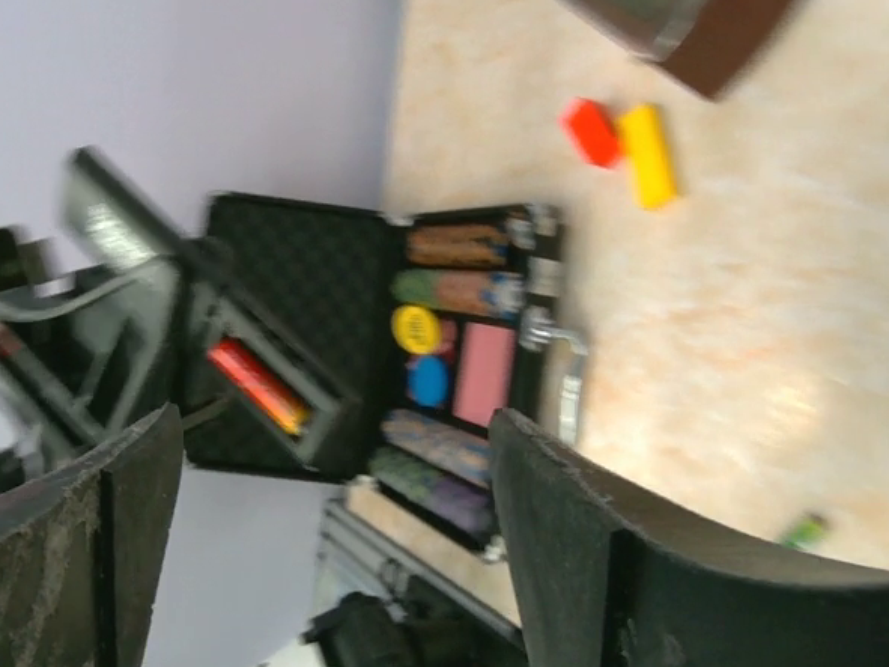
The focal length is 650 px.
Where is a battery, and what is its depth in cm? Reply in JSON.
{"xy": [230, 354], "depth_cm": 22.9}
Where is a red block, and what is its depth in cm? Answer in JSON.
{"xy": [584, 121], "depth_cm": 49.7}
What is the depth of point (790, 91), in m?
0.39
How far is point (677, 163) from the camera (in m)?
0.45
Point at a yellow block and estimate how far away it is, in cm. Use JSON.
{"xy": [641, 133], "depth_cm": 46.4}
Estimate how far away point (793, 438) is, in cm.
37.0
